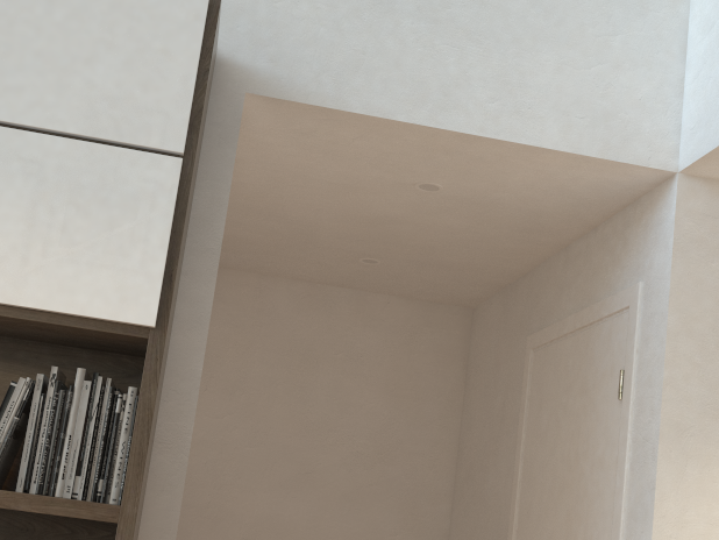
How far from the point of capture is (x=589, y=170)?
2.94 m

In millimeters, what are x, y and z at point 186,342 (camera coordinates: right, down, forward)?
(-427, 180, 2536)

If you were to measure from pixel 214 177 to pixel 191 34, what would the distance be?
415 mm

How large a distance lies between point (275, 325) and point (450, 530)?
120 centimetres

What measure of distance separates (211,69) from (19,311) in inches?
28.8

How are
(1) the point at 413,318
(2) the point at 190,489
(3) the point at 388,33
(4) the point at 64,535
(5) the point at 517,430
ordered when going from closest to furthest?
1. (4) the point at 64,535
2. (3) the point at 388,33
3. (5) the point at 517,430
4. (2) the point at 190,489
5. (1) the point at 413,318

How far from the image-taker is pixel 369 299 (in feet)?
15.5

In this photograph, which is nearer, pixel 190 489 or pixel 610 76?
pixel 610 76

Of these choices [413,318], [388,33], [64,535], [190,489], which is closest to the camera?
[64,535]

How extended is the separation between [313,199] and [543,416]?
1096 mm

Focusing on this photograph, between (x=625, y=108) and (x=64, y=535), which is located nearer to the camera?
(x=64, y=535)

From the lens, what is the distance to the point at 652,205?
301cm

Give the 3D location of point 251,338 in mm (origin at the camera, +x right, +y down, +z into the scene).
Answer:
(-480, 304, 4582)

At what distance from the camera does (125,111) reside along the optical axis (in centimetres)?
228

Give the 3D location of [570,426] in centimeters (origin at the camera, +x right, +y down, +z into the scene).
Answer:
(68, 51, 332)

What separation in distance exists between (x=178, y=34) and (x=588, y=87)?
117 centimetres

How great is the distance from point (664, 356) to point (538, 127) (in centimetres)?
70

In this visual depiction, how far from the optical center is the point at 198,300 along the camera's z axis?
8.42 feet

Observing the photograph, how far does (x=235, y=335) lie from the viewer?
457 cm

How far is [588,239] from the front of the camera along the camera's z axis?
3.47 meters

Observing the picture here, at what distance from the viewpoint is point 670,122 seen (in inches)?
114

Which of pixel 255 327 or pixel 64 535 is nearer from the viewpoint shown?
pixel 64 535

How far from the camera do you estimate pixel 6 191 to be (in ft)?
7.21
